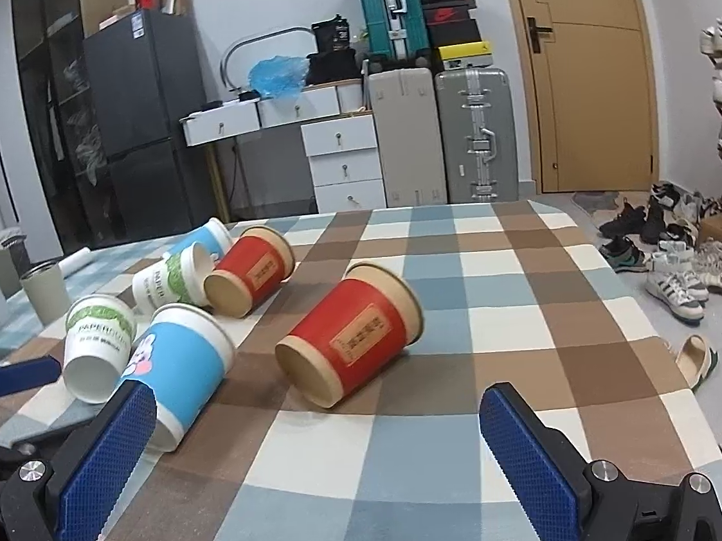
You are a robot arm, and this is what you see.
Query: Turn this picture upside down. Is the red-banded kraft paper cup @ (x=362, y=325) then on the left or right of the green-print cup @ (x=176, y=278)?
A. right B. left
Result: B. left
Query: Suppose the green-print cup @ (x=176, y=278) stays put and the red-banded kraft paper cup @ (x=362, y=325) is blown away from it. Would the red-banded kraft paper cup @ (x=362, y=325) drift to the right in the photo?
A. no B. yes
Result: B. yes
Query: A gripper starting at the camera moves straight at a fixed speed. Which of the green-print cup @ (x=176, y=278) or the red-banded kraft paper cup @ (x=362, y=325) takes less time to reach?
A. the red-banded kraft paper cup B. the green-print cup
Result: A. the red-banded kraft paper cup
